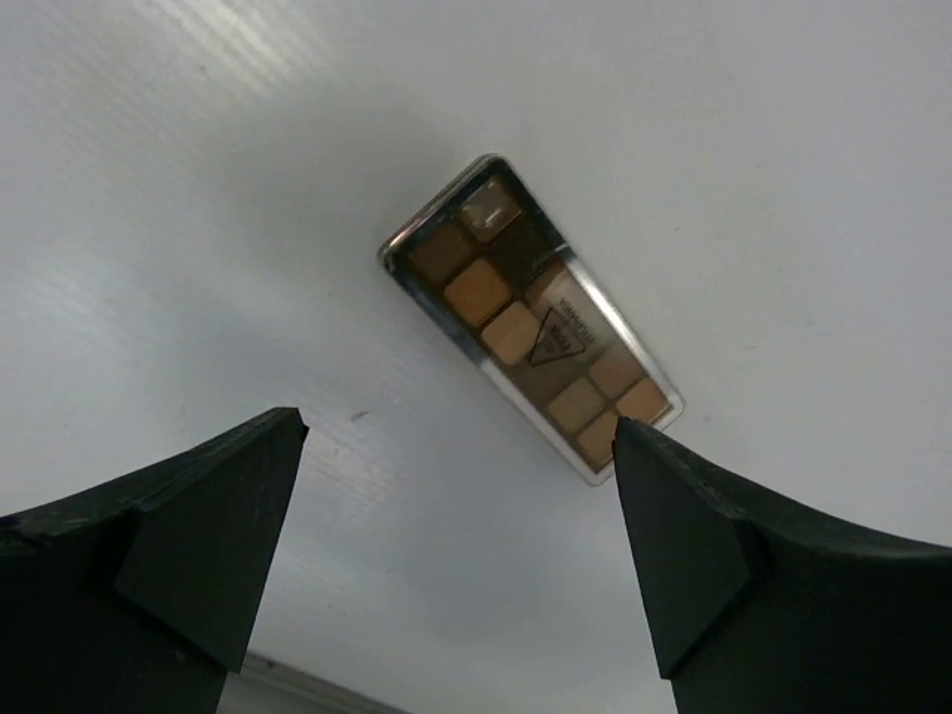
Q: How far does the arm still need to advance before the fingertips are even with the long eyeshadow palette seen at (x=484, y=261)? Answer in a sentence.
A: Counting only the direction the gripper points, the long eyeshadow palette is ahead of the jaw tips by 7.1 centimeters.
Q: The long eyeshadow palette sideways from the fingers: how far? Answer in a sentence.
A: Relative to the jaws, the side-to-side position of the long eyeshadow palette is 0.8 centimeters right.
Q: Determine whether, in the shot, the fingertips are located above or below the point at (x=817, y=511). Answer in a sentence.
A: The fingertips appear above the point at (x=817, y=511) in the shot.
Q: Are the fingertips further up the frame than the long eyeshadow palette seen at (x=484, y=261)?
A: No.
